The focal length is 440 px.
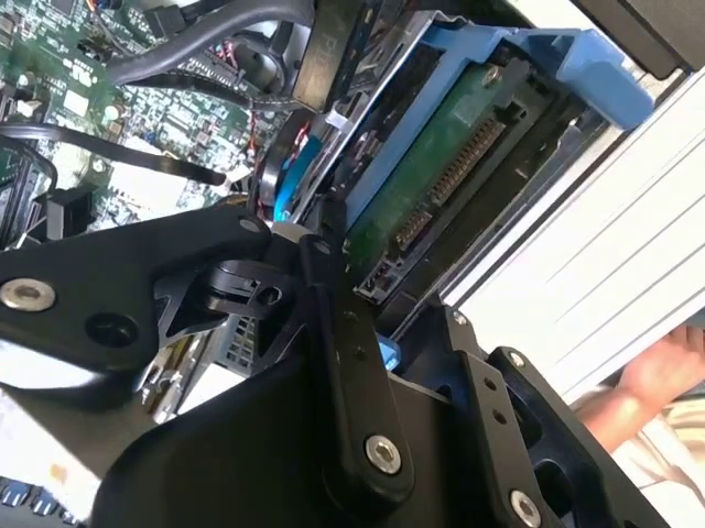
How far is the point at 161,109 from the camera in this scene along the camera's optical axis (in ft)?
0.929

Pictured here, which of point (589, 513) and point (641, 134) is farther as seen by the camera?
point (641, 134)

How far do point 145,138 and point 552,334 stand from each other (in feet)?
1.228

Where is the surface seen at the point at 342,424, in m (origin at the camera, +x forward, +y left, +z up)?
(0.066, 0.001, -0.024)

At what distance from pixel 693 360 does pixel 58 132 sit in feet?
2.423

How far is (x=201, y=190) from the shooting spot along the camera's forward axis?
313 mm

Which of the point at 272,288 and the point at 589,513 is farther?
the point at 272,288

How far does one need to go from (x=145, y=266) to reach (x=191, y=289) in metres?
0.020

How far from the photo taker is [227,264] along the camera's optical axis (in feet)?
0.319

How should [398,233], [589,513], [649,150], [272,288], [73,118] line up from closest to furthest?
[589,513] < [272,288] < [398,233] < [73,118] < [649,150]

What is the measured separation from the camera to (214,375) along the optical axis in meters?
0.206

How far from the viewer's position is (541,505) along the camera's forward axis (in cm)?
6.9

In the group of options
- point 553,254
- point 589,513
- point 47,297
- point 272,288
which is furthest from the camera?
point 553,254

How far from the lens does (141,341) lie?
6.5cm

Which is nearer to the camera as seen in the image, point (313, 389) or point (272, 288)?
point (313, 389)

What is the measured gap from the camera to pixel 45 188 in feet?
1.015

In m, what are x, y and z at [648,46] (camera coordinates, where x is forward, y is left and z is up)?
(0.130, -0.089, 0.065)

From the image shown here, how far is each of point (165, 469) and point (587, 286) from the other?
39.1 cm

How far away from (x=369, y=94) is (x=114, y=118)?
7.74 inches

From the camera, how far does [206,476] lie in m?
0.056

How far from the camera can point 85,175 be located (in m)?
0.306

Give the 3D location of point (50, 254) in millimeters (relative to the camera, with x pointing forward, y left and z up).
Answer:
(69, 48, 1)

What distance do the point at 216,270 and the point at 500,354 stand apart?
0.076 meters
